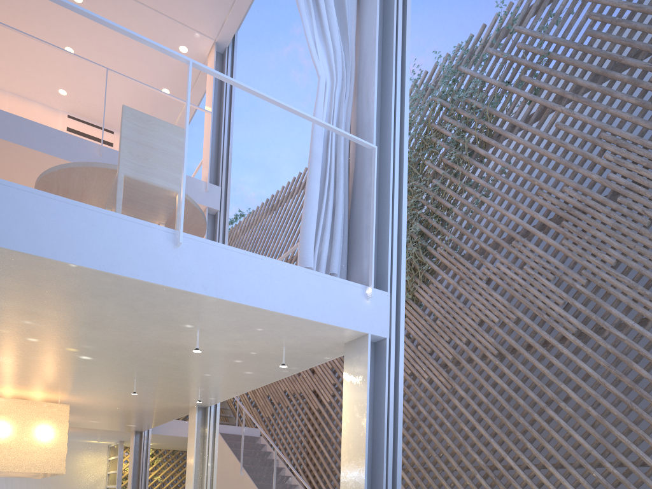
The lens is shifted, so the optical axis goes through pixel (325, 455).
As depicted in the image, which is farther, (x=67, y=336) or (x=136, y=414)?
(x=136, y=414)

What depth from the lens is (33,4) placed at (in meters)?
3.34

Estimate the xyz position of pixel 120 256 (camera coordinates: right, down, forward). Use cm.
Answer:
(-54, -52, 137)

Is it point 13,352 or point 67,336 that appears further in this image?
point 13,352

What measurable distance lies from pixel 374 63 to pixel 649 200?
1.81 metres

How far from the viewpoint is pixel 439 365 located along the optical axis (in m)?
3.88

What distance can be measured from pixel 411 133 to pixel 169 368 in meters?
3.43

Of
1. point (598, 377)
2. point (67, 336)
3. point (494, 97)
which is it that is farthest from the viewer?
point (494, 97)

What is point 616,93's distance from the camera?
2.98m

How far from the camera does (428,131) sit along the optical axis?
4153 mm

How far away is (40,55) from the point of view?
3.73 metres

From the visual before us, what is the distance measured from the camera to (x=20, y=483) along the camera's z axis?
6.10 meters

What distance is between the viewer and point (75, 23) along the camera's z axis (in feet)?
11.4

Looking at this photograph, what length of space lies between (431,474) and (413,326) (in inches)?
84.3

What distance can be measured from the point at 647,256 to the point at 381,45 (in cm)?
178

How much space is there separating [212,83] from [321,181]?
237 centimetres

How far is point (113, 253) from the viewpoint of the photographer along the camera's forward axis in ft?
4.48

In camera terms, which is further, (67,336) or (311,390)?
(311,390)

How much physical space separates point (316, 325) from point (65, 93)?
154 inches

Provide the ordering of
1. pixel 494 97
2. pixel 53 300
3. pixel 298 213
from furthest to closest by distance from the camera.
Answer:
1. pixel 298 213
2. pixel 494 97
3. pixel 53 300

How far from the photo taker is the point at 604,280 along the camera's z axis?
3017 mm

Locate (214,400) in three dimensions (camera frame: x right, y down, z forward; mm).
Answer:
(-680, -332, 3205)

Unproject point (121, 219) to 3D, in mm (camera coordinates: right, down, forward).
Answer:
(-538, -622, 1382)
